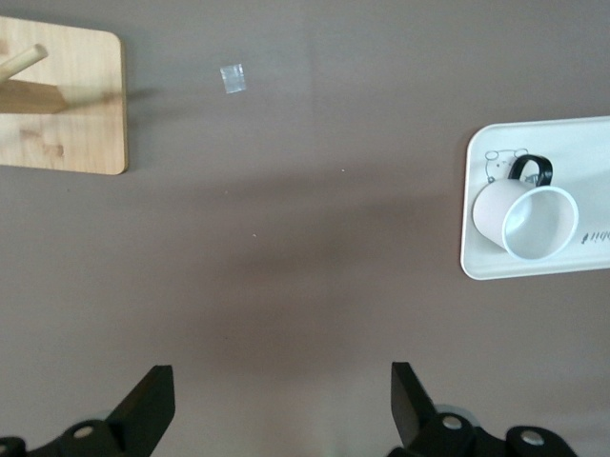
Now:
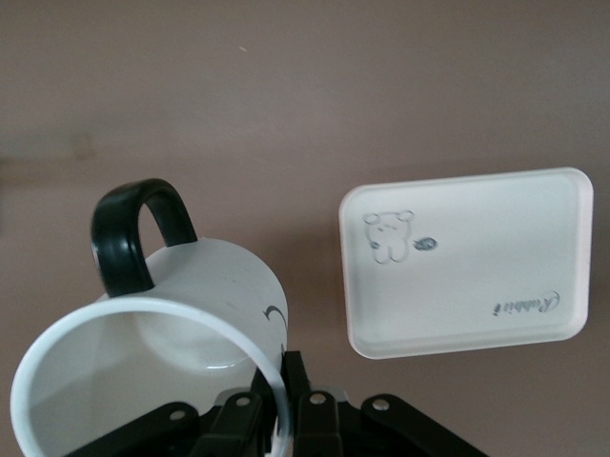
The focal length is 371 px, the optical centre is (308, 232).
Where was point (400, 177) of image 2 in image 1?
[522, 117]
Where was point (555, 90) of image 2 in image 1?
out of view
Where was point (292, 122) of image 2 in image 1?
[433, 61]
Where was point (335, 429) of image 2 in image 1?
on the gripper
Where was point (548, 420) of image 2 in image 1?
out of view
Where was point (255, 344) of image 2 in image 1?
moved
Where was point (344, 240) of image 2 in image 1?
[467, 174]
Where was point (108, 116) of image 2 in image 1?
[261, 48]
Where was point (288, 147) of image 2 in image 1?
[427, 85]
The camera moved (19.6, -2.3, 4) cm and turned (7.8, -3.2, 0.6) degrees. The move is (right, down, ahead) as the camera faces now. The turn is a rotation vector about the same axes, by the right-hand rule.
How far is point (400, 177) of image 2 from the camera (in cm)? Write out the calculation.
Same point in image 1: (522, 117)
Lens distortion: small
With the camera's turn undone = (522, 117) rotated by (-7.8, 3.2, -0.6) degrees = (542, 165)
Disparity in x = 542 - 400 = 142 px
Pixels from centre = 542 - 308 = 234 px
Depth = (focal length * move right - pixels from centre * move ahead) / disparity = (371 * 19.6 - 234 * 4) / 142 = (7271.6 - 936) / 142 = 6335.6 / 142 = 44.6 cm
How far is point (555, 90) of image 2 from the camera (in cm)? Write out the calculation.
Same point in image 1: out of view, so can't triangulate
Depth: about 42.8 cm
